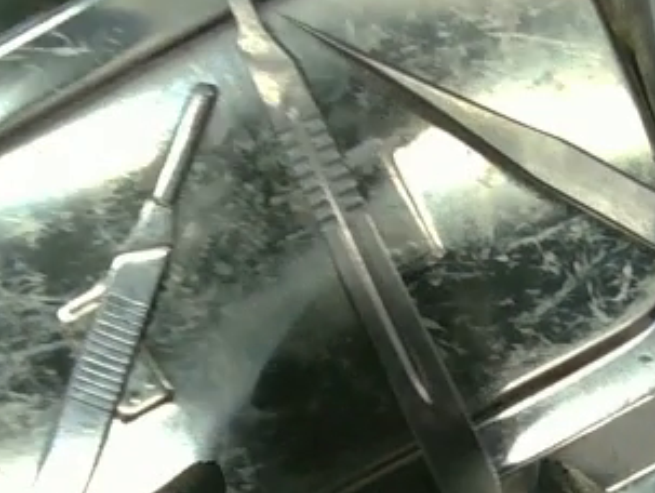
### Find out if point (241, 202) is farther than 10 inches from the camera
(A) Yes
(B) No
B

### How far does the flat handle at (124, 338) lie from the point of view of this shot?
(A) 4.5 inches
(B) 6.7 inches
B

### Let me know the depth of point (113, 174).
(A) 6.6 inches
(B) 13.7 inches
(C) 59.0 inches
(D) 28.4 inches
A

### Check: point (597, 165) nearer than 14 inches to camera?
(A) No
(B) Yes
B

### Give me the direct distance from the flat handle at (124, 338) to point (113, 174). Answer in inches.
1.2 inches

### If I'm looking through this camera, how far away is point (355, 342)?
(A) 14.2 inches
(B) 6.6 inches
B

### Point (390, 102) is how far from the camera?
(A) 3.0 inches
(B) 6.4 inches
(C) 30.2 inches
(D) 13.9 inches
B

